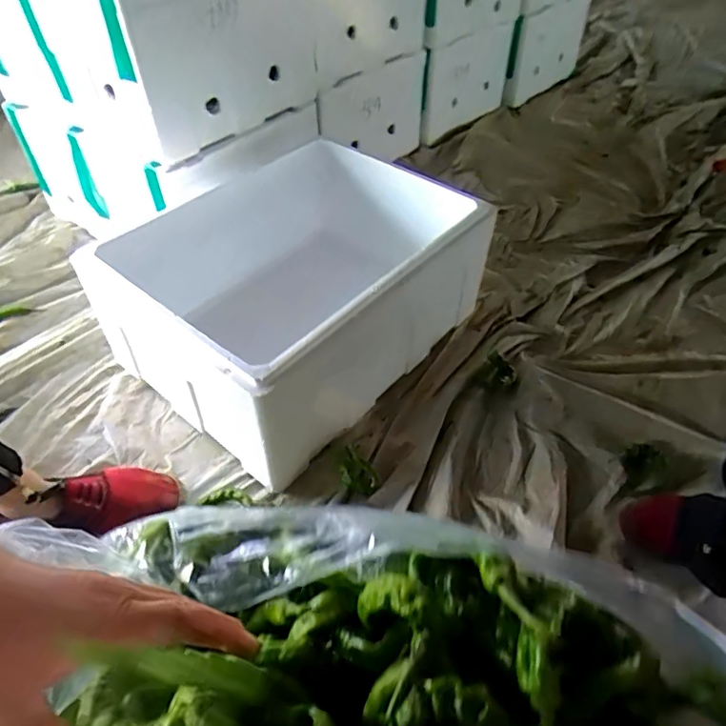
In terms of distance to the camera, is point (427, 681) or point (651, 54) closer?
point (427, 681)

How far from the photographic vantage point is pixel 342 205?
112.2 cm

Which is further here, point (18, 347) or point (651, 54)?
point (651, 54)

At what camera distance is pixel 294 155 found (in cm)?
108.9

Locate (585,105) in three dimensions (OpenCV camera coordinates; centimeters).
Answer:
(77.6, -89.9, 185.6)

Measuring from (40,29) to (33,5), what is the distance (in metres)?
0.037

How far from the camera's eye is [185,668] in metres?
0.225

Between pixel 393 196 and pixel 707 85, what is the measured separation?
4.240 ft

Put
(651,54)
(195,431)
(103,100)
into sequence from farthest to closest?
1. (651,54)
2. (103,100)
3. (195,431)

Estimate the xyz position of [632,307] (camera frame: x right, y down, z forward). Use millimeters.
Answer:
(557, -115, 1101)

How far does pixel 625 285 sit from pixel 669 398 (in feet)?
1.044

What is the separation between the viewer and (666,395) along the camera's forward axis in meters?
0.946

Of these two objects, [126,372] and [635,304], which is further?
[635,304]

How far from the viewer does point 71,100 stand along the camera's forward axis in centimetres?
106.3

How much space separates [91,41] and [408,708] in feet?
3.553

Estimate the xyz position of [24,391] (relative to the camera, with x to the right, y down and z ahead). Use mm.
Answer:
(-603, 50, 948)

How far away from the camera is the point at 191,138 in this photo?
1.031 m

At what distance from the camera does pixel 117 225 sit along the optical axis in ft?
4.054

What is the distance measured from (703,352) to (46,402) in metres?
1.214

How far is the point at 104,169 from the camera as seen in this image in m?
1.137

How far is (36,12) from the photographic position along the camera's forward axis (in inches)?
37.65

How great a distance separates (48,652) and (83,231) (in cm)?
138.2

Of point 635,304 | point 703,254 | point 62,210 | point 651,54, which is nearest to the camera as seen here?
point 635,304
